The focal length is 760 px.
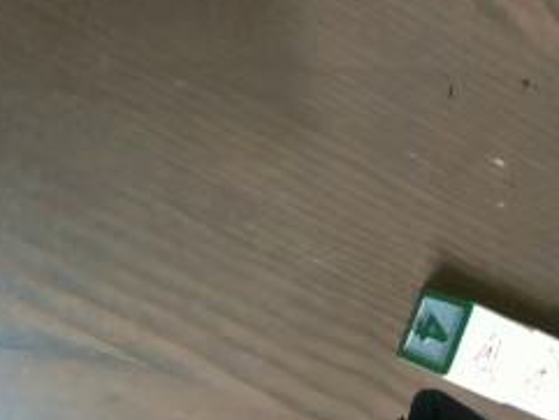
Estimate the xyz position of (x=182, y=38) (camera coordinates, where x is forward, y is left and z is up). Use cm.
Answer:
(26.6, 3.5, 6.2)

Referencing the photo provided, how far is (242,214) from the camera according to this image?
0.931ft

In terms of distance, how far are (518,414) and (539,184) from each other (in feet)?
0.32

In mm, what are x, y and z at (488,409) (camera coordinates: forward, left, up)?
(346, -84, -83)

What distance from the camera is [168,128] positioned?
267 millimetres

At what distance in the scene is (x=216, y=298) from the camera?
28.2cm

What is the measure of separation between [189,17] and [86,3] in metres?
0.04

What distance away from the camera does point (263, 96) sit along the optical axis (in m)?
0.28

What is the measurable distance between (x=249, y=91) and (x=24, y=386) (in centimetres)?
13.3

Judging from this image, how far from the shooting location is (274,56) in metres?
0.28

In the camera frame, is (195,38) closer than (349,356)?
Yes

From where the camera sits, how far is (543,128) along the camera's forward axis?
1.139ft

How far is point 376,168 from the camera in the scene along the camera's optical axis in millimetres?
310

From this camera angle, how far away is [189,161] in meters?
0.27

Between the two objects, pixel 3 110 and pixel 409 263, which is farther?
pixel 409 263

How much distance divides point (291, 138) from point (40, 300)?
0.11 meters

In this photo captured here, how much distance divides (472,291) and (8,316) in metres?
0.19

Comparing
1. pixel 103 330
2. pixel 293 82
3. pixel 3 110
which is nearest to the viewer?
pixel 3 110

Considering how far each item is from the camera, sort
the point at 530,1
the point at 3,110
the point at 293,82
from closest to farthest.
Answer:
the point at 3,110
the point at 293,82
the point at 530,1

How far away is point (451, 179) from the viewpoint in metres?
0.33

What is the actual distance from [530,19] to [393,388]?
0.16 metres

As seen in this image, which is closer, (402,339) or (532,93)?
(402,339)

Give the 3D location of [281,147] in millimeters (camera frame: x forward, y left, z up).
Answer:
(289, 0, 24)
